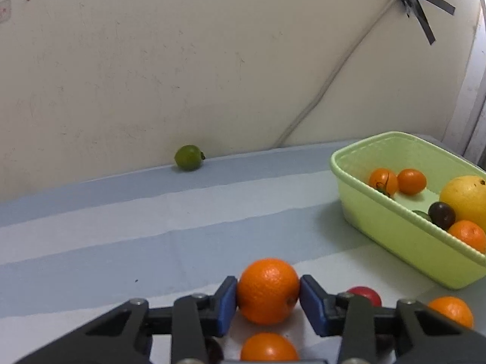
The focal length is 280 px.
If x-coordinates increased from the right edge toward the left edge, would the green lime have a higher x-coordinate than the yellow fruit @ <469, 203>? yes
If this photo were rotated a full 360 degrees, would the yellow fruit @ <469, 203> end up to the left or right of the green lime? right
Which way, left or right, should the light green basket @ <428, 263> be pushed, as seen from the camera, to bring it to the middle of the picture? left
Mirror this picture across its vertical midline: is the light green basket @ <428, 263> now left or right of centre? left
